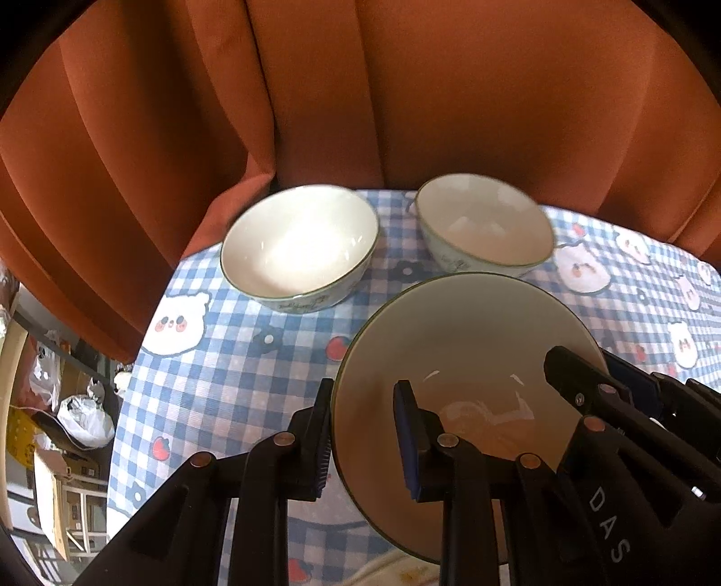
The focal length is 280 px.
1. How far is the point at (x=323, y=267) from me, looking through this camera? (Unit: cm) Number only.
25.2
2. Which of these is closer to the viewer: the point at (x=376, y=129) or the point at (x=385, y=475)?
point at (x=385, y=475)
3. The point at (x=302, y=274) or the point at (x=454, y=388), farther from camera?
point at (x=302, y=274)
4. How far away from the viewer does the table located at (x=235, y=361) sit? (Unit: cm) Number only.
22.2
5. How far into the scene is the point at (x=392, y=386), counting from the camera? (Unit: cm) Number only.
12.9
6. Where along the depth axis is the point at (x=259, y=178), counting from the camera? (Unit: cm) Number only.
26.2
7. What's the length of the vector from the table located at (x=235, y=361) to the point at (x=392, y=386)? (Unit: cm) Number only.
15.6
